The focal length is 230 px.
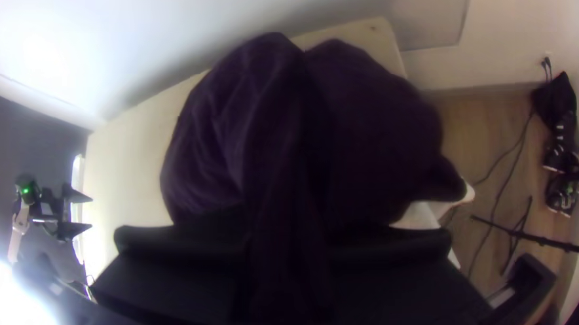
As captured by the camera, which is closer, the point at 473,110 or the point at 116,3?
the point at 116,3

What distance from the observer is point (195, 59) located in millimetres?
615

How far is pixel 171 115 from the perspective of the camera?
0.40 meters

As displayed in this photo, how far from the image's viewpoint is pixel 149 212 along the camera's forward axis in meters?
0.39

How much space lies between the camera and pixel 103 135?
0.61 meters

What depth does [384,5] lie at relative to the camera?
0.40 metres

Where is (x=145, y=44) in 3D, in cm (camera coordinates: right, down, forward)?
(-42.9, -34.1, 49.8)

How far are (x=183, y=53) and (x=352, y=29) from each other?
0.55 meters

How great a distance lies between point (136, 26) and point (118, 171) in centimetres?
40.2

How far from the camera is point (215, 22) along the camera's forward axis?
1.512 ft

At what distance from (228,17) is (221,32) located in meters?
0.06

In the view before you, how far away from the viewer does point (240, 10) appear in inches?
16.94

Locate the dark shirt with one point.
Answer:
(370,134)

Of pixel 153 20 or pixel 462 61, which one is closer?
pixel 153 20

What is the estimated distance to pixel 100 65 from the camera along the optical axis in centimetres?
54.6

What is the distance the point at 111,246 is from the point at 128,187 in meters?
0.24

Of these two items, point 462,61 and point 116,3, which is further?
point 462,61

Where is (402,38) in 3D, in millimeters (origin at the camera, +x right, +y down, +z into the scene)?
(332, -349, 519)
